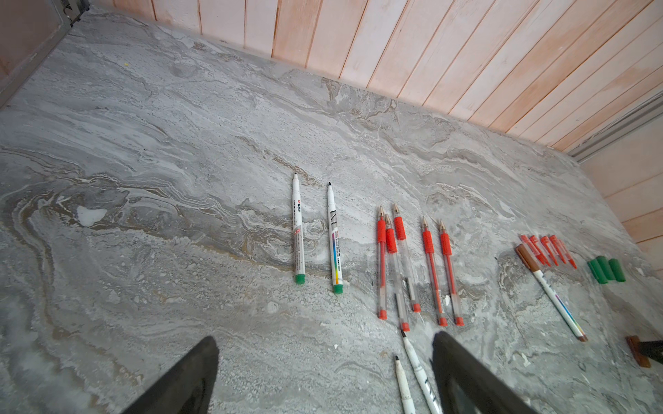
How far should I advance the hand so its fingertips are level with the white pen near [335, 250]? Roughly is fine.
15 cm
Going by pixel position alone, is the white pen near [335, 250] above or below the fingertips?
above
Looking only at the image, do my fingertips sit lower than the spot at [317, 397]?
no
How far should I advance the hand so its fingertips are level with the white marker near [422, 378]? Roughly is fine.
7 cm
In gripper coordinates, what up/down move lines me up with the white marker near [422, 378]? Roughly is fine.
down 15 cm
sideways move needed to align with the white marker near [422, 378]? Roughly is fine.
right 10 cm
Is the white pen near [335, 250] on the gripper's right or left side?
right
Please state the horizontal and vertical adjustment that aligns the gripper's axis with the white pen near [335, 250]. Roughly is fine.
right 1 cm and down 7 cm
